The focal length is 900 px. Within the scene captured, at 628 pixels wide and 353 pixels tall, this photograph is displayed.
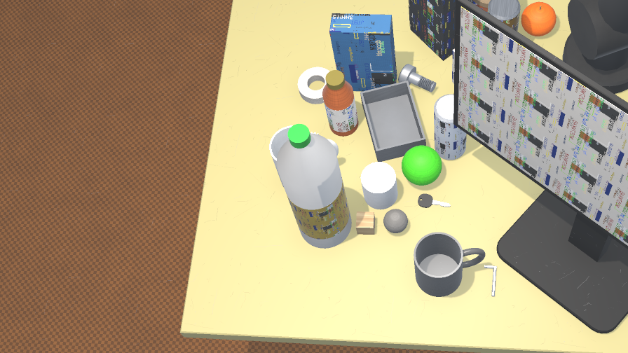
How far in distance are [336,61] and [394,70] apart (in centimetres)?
10.4

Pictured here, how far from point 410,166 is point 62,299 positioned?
3.722ft

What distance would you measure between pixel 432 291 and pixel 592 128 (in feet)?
1.361

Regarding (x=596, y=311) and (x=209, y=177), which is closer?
(x=596, y=311)

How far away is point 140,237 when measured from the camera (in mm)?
2271

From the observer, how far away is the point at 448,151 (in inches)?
58.76

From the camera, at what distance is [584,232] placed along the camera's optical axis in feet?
4.446

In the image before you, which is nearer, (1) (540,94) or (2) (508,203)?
(1) (540,94)

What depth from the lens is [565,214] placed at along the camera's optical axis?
1442 mm

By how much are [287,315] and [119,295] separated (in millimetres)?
888

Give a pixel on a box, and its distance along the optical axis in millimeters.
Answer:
(364, 49), 1485 millimeters

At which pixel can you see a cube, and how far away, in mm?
(365,223), 1460 mm

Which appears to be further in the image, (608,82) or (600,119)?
(608,82)

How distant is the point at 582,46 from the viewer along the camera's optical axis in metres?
1.479

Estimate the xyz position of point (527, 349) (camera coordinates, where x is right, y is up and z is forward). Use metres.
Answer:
(0.324, -0.262, 1.364)

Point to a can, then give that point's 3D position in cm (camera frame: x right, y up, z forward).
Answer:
[446,130], at (21.1, 7.3, 143.1)

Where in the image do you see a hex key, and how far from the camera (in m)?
(493, 278), 1.416 m

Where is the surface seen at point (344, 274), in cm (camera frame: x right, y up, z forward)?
(4.9, -15.9, 145.6)

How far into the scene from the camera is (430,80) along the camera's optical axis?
5.155 feet

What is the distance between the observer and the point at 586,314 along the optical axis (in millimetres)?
1366

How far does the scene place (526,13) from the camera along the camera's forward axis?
5.181ft
